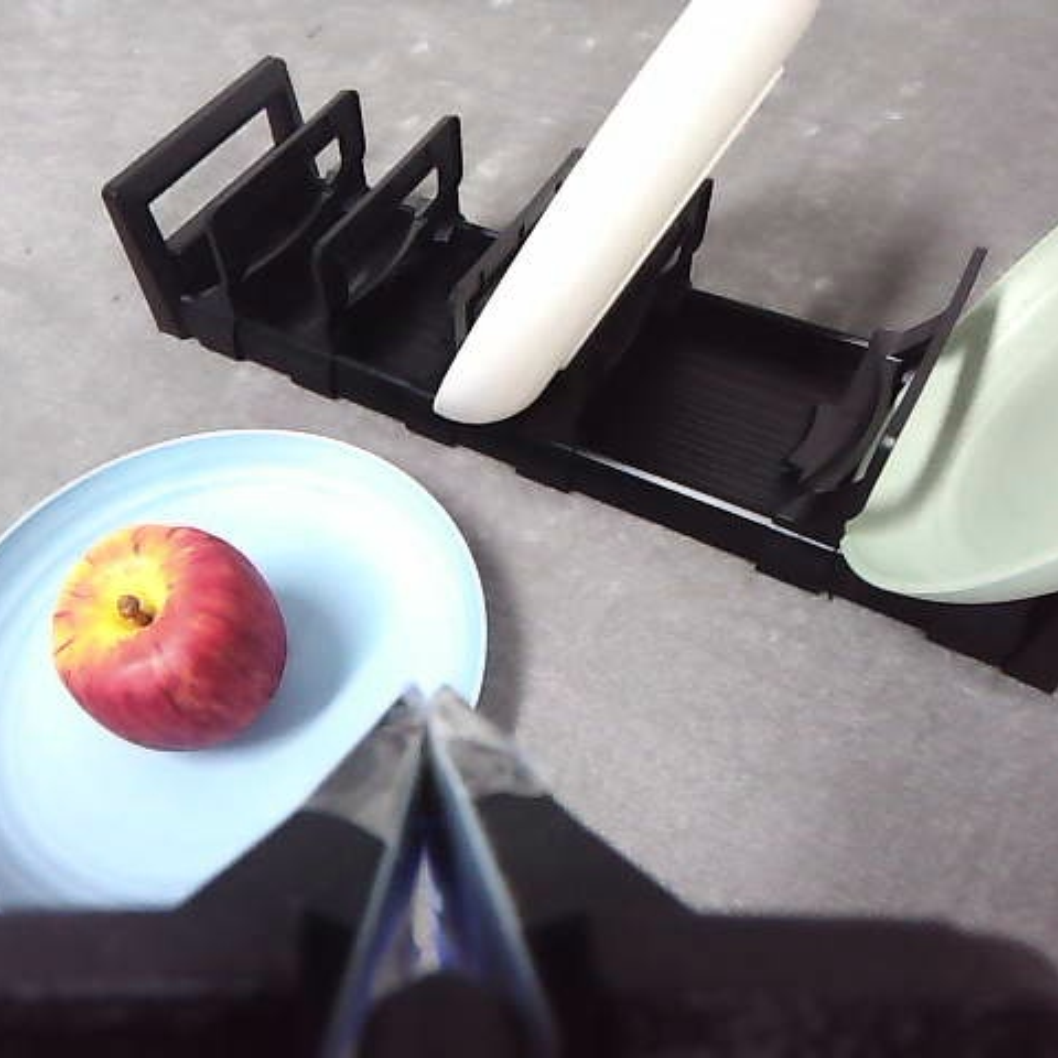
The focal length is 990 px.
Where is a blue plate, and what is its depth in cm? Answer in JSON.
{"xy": [344, 549], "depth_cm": 38.3}
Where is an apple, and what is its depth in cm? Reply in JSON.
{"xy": [170, 633], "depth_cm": 29.4}
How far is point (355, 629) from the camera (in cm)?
36.3
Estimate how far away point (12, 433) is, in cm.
45.1
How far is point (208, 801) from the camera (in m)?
0.330
